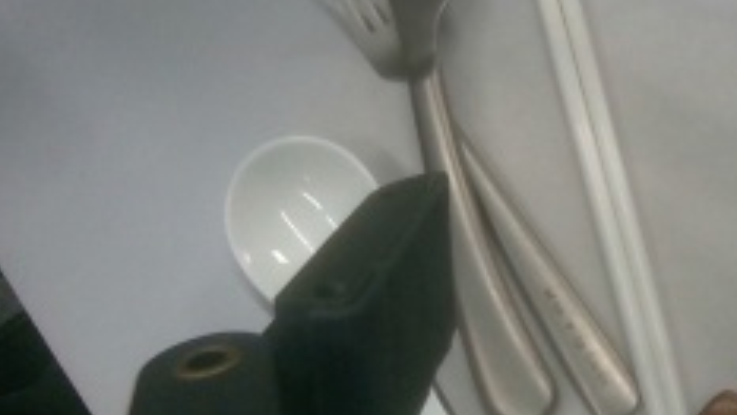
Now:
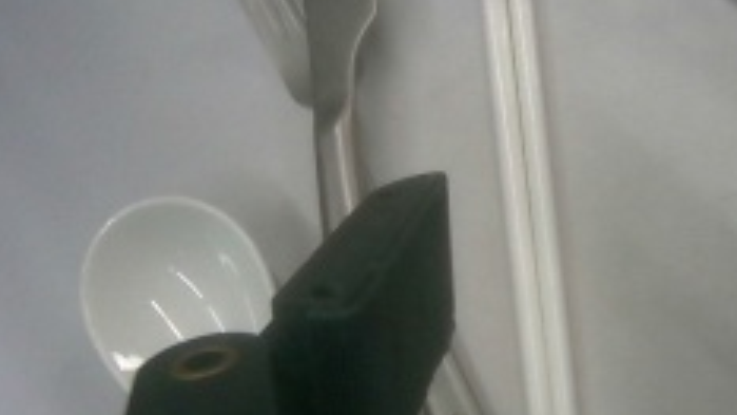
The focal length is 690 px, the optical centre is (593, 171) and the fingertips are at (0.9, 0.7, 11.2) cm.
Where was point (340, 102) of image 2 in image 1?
[429, 61]
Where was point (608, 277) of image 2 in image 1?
[666, 176]
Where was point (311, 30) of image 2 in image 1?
[397, 12]
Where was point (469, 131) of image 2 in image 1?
[535, 83]
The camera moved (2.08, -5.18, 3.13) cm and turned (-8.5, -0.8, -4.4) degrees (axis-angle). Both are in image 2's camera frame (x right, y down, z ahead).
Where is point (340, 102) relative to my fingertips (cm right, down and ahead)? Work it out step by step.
Same point in image 1: (429, 61)
Lens distortion: small
Without the rotation = (429, 61) rotated by (8.5, 0.8, 4.4) degrees = (447, -59)
Disparity in y = -59 - 102 = -161 px
Pixels from centre = -59 - 171 = -230 px
Depth = (focal length * move down - pixels from centre * move ahead) / disparity = (690 * (-5.18) - (-230) * 3.13) / (-161) = (-3574.2 - (-719.9)) / (-161) = -2854.3 / (-161) = 17.7 cm
Right of the camera = (x - centre x) * depth / focal length = (340 - 593) * 17.7 / 690 = -6.5 cm
Down from the camera = (y - centre y) * depth / focal length = (102 - 171) * 17.7 / 690 = -1.8 cm
From the fingertips = (right, down, depth) - fingertips = (-6.5, -1.8, 17.7) - (0.9, 0.7, 11.2) = (-7.4, -2.5, 6.5) cm
If I closed now, would that point be between the fingertips? no
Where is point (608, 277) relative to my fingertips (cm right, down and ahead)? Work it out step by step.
Same point in image 1: (666, 176)
Lens distortion: small
Without the rotation = (666, 176) rotated by (8.5, 0.8, 4.4) degrees = (680, 79)
Disparity in y = 79 - 277 = -198 px
Pixels from centre = 79 - 171 = -92 px
Depth = (focal length * move down - pixels from centre * move ahead) / disparity = (690 * (-5.18) - (-92) * 3.13) / (-198) = (-3574.2 - (-287.96)) / (-198) = -3286.24 / (-198) = 16.6 cm
Right of the camera = (x - centre x) * depth / focal length = (608 - 593) * 16.6 / 690 = 0.4 cm
Down from the camera = (y - centre y) * depth / focal length = (277 - 171) * 16.6 / 690 = 2.6 cm
From the fingertips = (right, down, depth) - fingertips = (0.4, 2.6, 16.6) - (0.9, 0.7, 11.2) = (-0.5, 1.9, 5.4) cm
If I closed now, would that point be between the fingertips? no
